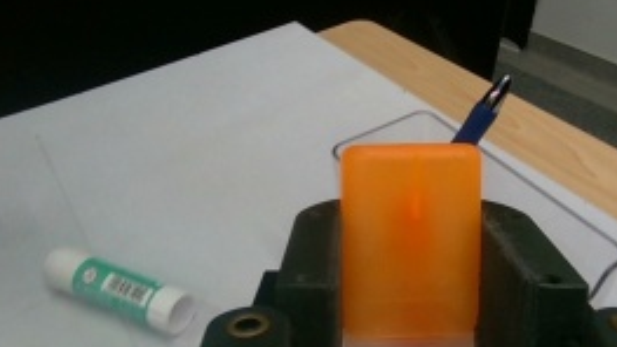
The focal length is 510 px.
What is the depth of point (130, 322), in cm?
30.2
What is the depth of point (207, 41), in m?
1.046
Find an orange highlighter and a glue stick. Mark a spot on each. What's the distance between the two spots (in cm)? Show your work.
Orange highlighter: at (409, 205), depth ≈ 9.0 cm
Glue stick: at (95, 280), depth ≈ 29.5 cm
Difference in the image plane ≈ 16.9 cm
Depth difference = 29.5 - 9.0 = 20.5 cm
Distance = √(difference in the image plane² + depth difference²) = √(16.9² + 20.5²) = 26.6 cm
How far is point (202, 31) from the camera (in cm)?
102.7
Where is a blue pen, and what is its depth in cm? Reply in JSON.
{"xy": [482, 116], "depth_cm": 23.1}
